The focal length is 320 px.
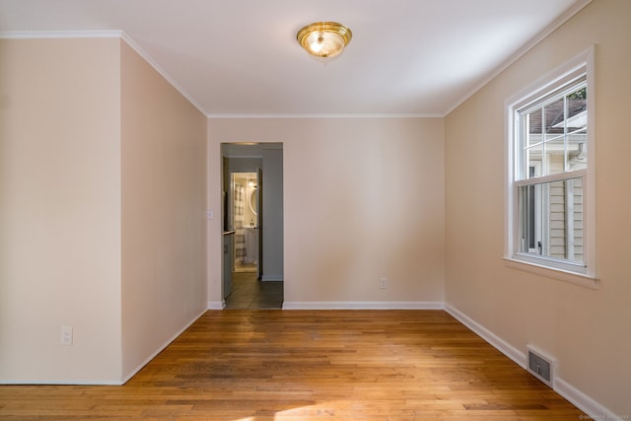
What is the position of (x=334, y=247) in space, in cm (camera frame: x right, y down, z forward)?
(25, 48, 410)

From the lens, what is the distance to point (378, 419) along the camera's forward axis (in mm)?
1882

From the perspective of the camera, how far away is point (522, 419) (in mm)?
1867

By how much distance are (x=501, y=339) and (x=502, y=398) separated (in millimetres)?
829

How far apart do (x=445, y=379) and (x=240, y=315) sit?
7.85 feet

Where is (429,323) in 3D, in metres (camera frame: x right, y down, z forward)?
(1.27, 1.27, 3.54)

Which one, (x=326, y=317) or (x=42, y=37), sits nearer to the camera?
(x=42, y=37)

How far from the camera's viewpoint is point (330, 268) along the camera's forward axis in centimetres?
410

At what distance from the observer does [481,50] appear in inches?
98.5

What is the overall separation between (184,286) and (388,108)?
10.2 ft

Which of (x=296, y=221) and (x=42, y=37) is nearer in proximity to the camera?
(x=42, y=37)

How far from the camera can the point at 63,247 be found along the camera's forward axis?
2211mm

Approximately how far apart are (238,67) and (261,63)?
23 cm

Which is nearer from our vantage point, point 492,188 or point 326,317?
point 492,188

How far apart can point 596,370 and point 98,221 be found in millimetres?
3285

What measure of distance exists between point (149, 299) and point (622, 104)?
134 inches

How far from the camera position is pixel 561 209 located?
226 centimetres

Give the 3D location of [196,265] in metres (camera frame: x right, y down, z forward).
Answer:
(-1.40, 0.65, 3.73)

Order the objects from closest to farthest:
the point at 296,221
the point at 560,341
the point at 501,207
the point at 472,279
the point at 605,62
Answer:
the point at 605,62, the point at 560,341, the point at 501,207, the point at 472,279, the point at 296,221

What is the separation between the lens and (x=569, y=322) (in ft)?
6.68

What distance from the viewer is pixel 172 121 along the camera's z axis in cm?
307

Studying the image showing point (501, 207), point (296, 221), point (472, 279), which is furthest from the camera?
point (296, 221)

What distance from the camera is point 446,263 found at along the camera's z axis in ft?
13.3
